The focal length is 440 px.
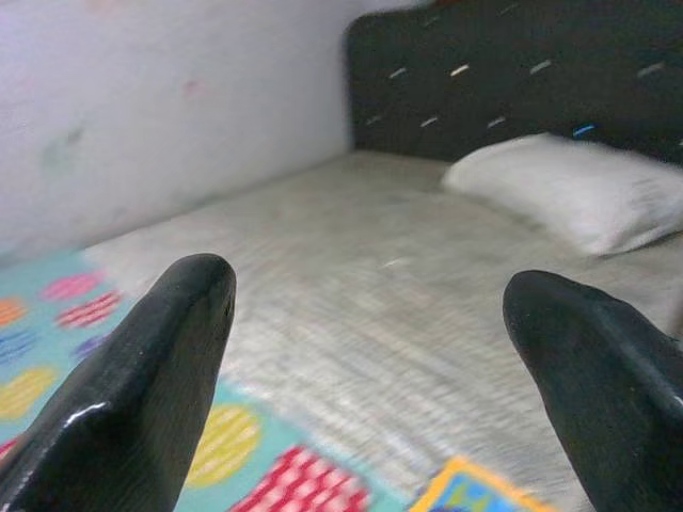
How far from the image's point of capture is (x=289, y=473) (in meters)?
0.53

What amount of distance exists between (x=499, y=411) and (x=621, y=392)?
0.57 metres

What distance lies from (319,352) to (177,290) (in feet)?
2.18

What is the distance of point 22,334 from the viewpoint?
0.83 metres

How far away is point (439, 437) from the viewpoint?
1.818 feet

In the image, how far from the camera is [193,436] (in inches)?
3.12

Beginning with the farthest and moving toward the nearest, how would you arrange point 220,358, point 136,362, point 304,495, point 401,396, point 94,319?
1. point 94,319
2. point 401,396
3. point 304,495
4. point 220,358
5. point 136,362

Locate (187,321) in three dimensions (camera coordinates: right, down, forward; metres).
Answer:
(-0.027, 0.012, 0.073)

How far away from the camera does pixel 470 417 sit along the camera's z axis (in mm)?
577

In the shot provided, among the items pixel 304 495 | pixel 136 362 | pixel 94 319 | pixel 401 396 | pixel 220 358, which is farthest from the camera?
pixel 94 319

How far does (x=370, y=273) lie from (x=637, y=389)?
88.4 centimetres

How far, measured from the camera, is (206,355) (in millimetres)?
84

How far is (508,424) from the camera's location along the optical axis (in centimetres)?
56.3

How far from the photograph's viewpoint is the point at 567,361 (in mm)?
78

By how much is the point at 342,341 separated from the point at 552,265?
486mm

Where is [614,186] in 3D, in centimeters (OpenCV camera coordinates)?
(58.0, -14.5, 95.2)

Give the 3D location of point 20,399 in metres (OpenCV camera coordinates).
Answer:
(-0.510, 0.229, 0.676)

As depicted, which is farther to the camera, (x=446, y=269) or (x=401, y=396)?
(x=446, y=269)

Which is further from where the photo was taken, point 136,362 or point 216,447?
point 216,447

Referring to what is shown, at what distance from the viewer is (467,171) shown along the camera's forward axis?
130.3 centimetres

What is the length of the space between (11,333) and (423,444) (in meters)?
0.81

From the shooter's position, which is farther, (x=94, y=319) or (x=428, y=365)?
(x=94, y=319)

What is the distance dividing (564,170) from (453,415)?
0.73 metres
